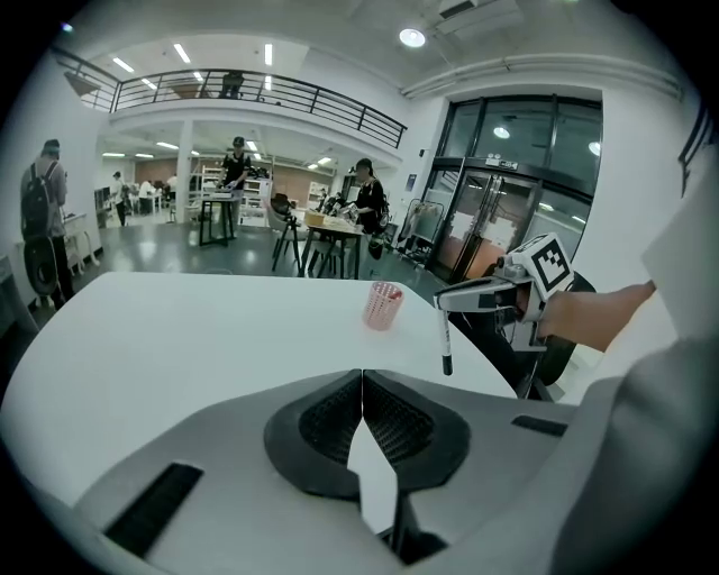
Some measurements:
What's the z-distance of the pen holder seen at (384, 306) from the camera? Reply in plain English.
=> The pen holder seen at (384, 306) is at a depth of 0.387 meters.
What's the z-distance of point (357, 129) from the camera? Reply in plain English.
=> Point (357, 129) is at a depth of 3.540 meters.
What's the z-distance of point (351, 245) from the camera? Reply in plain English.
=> Point (351, 245) is at a depth of 1.889 meters.
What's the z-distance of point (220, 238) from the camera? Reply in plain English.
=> Point (220, 238) is at a depth of 2.306 meters.
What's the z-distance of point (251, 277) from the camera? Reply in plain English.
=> Point (251, 277) is at a depth of 0.464 meters.
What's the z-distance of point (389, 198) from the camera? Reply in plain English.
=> Point (389, 198) is at a depth of 4.725 meters.
